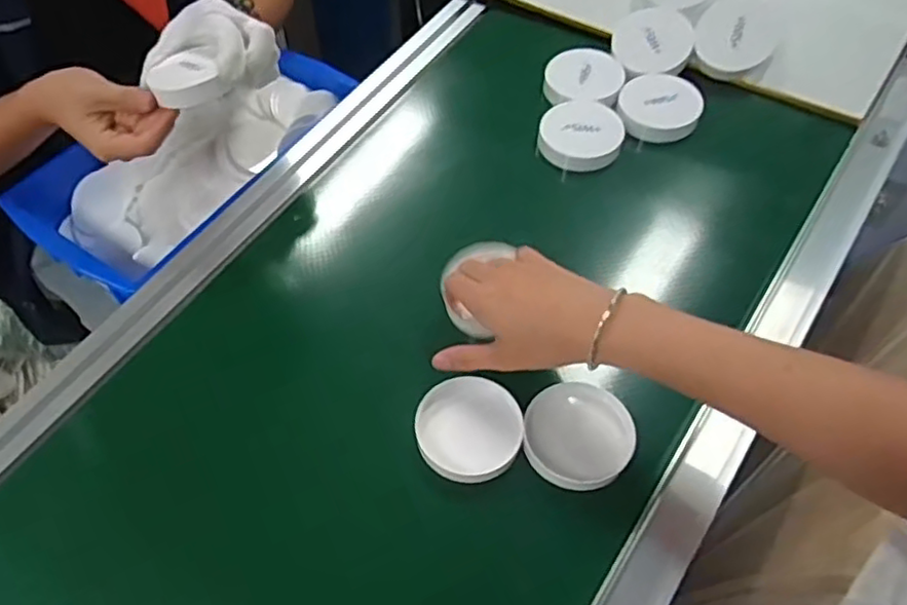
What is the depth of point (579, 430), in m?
0.476
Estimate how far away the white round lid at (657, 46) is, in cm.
66.6
